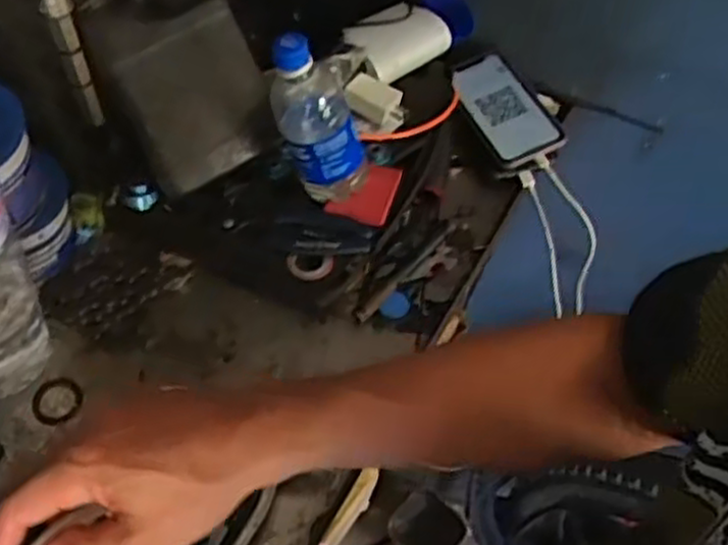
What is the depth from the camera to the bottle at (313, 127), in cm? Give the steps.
Edge pixels: (284, 34), (343, 198)
Actual size across the view ≈ 15.4 cm
Size in pixels = √((343 − 284)² + (198 − 34)²) = 174 px
Focal length ≈ 780 px
Distance = focal length × actual size ÷ size in pixels = 780 × 15.4 ÷ 174 = 69.0 cm
